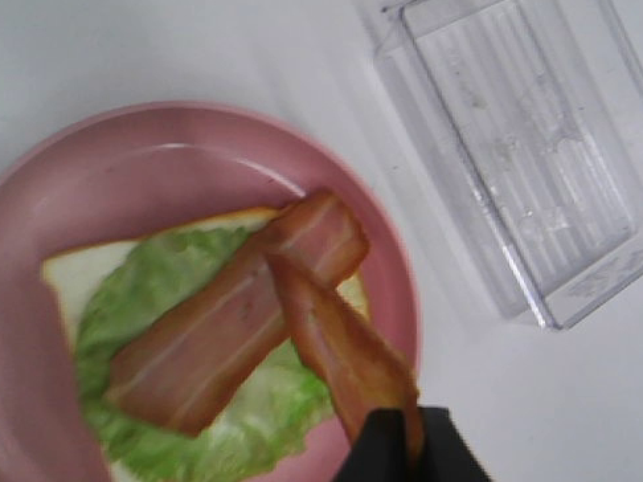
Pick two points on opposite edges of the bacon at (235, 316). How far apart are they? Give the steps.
Actual span ≈ 13.5 cm
Endpoints: (136, 416), (345, 206)
Apparent span = √((345 - 136)² + (416 - 206)²) = 296 px
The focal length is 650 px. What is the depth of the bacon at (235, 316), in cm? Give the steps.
Distance from the camera = focal length × actual span / apparent span = 650 × 13.5 / 296 = 29.6 cm
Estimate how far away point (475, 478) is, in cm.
9.1
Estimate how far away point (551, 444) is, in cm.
39.2
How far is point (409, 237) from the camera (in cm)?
36.7
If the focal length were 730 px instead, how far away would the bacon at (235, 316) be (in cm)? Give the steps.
Distance from the camera = focal length × actual span / apparent span = 730 × 13.5 / 296 = 33.3 cm
